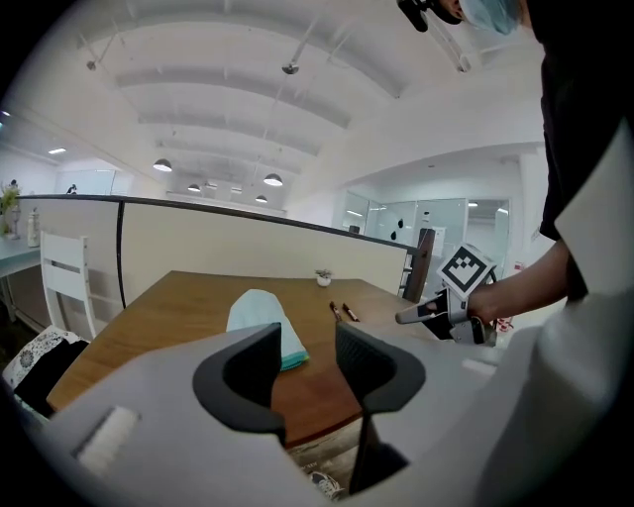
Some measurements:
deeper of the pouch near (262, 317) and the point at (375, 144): the point at (375, 144)
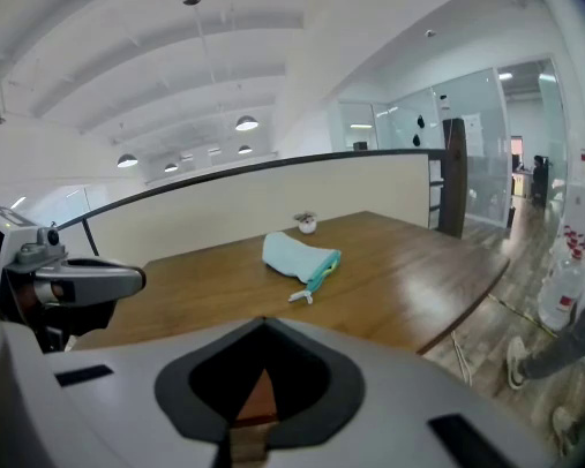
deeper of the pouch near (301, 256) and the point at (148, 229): the point at (148, 229)
